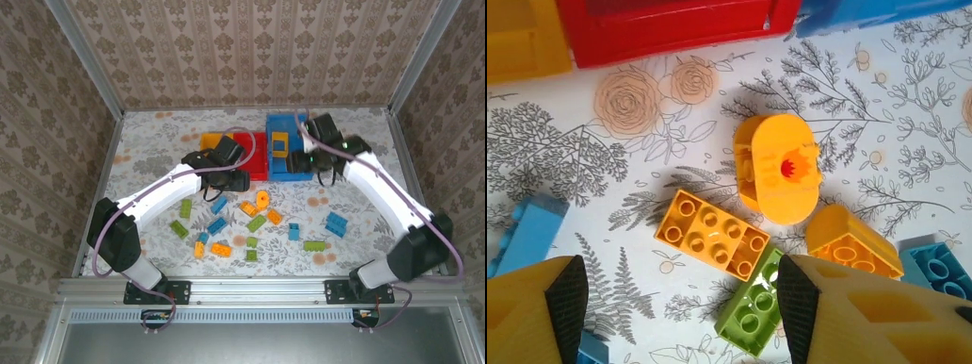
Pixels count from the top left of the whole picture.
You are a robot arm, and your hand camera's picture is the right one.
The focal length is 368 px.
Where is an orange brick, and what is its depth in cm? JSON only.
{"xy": [711, 234], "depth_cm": 21.2}
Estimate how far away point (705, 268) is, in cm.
23.2
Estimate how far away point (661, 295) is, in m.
0.23
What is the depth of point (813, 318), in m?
0.07
